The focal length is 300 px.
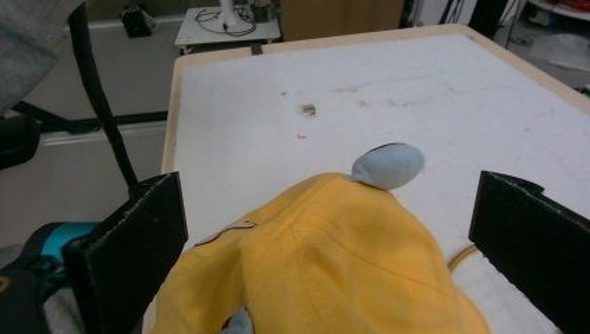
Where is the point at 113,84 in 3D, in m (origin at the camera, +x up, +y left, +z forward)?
(0.464, 1.024, 1.695)

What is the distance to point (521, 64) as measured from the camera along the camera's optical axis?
483 millimetres

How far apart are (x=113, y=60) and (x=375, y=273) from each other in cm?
224.1

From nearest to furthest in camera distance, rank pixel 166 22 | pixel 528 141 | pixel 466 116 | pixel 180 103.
1. pixel 528 141
2. pixel 466 116
3. pixel 180 103
4. pixel 166 22

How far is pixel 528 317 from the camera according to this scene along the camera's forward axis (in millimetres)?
213

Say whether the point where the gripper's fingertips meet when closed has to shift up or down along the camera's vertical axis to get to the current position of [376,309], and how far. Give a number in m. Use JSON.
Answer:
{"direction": "down", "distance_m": 0.058}

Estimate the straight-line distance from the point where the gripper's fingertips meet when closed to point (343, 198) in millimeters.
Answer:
26

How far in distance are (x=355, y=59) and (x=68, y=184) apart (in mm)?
1214

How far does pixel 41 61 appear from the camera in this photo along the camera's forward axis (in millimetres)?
319

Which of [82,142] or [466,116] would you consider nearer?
[466,116]

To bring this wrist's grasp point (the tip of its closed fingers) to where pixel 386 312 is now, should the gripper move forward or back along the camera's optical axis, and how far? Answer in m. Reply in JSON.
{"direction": "forward", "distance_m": 0.025}

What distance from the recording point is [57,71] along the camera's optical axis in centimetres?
181.8

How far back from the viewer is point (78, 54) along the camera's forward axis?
0.367 m

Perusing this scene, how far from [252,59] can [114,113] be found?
127.8 cm

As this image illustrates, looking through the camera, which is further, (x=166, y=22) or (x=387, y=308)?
(x=166, y=22)

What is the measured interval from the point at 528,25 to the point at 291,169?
2.936 metres

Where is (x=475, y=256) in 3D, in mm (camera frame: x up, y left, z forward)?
(-74, -147, 245)

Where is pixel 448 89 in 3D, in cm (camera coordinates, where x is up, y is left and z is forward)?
(10.9, -21.9, 42.8)

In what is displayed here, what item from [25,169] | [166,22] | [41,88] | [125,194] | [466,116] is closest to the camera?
[466,116]

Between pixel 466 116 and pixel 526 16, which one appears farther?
pixel 526 16

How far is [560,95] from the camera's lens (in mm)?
415

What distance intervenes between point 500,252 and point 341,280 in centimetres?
6.4

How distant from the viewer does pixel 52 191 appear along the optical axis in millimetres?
1150

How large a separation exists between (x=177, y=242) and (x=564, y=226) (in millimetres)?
92

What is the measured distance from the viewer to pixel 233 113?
39.9 centimetres

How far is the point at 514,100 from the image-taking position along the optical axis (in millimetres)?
407

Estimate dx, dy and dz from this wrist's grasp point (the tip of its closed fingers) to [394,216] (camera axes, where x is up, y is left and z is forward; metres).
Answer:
(-0.018, -0.040, 0.036)
